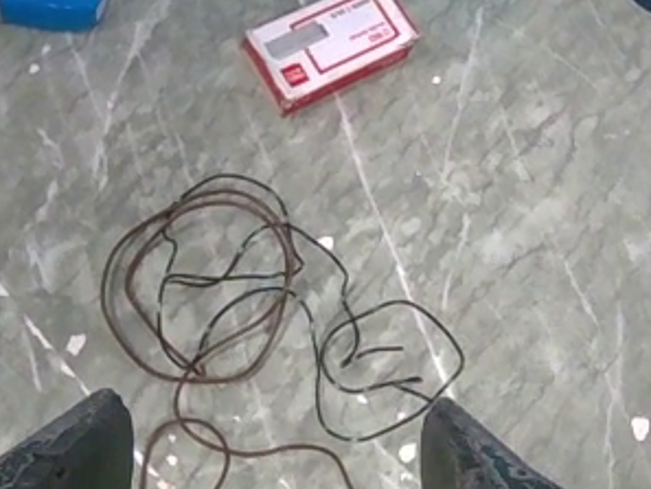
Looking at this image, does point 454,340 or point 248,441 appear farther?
point 454,340

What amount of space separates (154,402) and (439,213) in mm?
150

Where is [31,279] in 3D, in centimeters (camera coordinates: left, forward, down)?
(11.9, 38.0, 1.5)

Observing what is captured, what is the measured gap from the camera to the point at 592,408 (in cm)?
41.1

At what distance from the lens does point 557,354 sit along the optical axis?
415 mm

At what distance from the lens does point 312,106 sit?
1.406 ft

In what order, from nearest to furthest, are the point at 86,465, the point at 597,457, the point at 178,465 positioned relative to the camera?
the point at 86,465, the point at 178,465, the point at 597,457

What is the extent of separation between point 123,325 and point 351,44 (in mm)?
158

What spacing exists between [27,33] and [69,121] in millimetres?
45

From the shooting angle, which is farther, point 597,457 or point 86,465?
point 597,457

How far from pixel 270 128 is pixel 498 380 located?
0.148 meters

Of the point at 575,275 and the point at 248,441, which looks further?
the point at 575,275

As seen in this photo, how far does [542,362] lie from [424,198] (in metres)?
0.089

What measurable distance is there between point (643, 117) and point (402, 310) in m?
0.159

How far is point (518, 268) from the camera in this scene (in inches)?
16.69

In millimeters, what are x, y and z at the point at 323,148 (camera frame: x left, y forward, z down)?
(1, 423, -42)

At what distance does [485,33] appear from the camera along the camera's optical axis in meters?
0.458

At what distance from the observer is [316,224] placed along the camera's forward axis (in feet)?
1.350

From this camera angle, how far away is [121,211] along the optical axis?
0.397 m

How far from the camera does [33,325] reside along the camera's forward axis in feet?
1.230

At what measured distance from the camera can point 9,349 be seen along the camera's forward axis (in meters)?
0.370

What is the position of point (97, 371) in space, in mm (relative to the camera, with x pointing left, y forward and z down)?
(91, 374, 51)

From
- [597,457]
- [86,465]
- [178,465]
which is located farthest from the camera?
[597,457]
